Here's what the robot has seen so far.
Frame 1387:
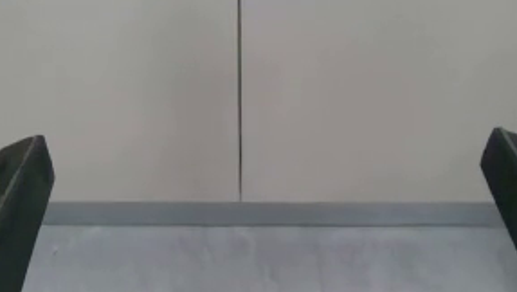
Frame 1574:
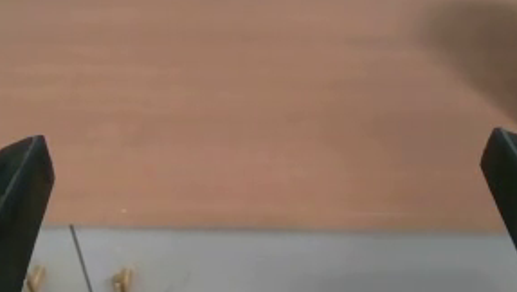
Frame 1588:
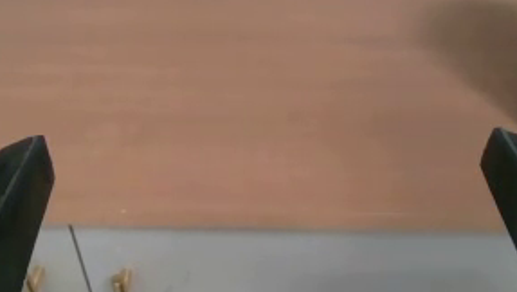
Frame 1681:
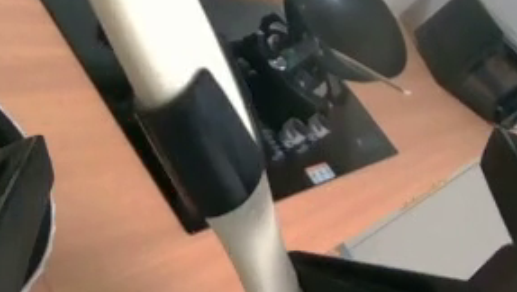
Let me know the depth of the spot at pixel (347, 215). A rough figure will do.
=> Approximately 909 mm.
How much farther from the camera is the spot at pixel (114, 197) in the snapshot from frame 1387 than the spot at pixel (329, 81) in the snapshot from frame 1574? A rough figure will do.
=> 313 mm.
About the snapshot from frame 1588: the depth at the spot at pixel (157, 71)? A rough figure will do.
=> Approximately 587 mm.
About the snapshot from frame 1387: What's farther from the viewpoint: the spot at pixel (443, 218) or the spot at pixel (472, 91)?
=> The spot at pixel (443, 218).
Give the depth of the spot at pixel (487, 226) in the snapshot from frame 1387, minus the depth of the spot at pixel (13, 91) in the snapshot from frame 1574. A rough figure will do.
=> 476 mm.
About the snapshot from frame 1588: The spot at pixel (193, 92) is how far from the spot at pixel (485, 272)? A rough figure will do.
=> Approximately 307 mm.
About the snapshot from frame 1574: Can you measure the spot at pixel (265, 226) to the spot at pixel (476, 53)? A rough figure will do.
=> Approximately 322 mm.
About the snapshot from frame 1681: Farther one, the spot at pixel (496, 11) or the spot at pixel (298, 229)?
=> The spot at pixel (496, 11).
